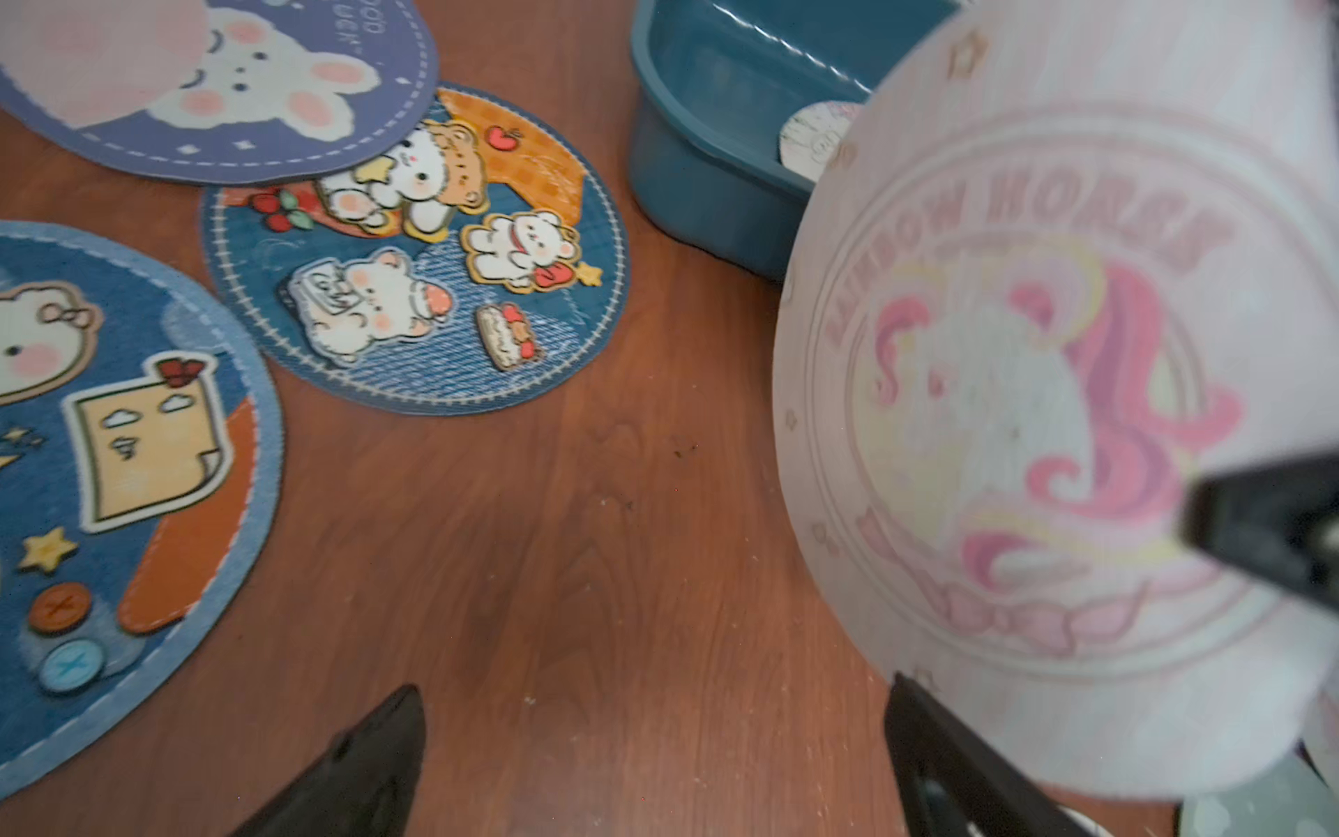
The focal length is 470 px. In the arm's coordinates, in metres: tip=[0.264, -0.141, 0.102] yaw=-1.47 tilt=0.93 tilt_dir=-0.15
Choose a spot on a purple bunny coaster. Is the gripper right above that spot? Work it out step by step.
Purple bunny coaster: at (220, 91)
Going straight down, the gripper lands at: (583, 675)
Gap right in the image ≈ -0.176 m
Gap up in the image ≈ 0.220 m
Image right, in the arm's axes = (cos(yaw), sin(yaw)) = (cos(-1.47), sin(-1.47)) = (0.101, -0.995)
Image up, in the arm's axes = (-sin(yaw), cos(yaw)) = (0.995, 0.101)
Move = gap right * image right + gap up * image up = -0.176 * (0.101, -0.995) + 0.220 * (0.995, 0.101) = (0.201, 0.197) m
Goal = tip + move = (0.264, -0.141) + (0.201, 0.197) = (0.465, 0.056) m
Length of the move = sqrt(0.201^2 + 0.197^2) = 0.281 m
Lined up (within 0.02 m)? 0.281 >= 0.02, so no
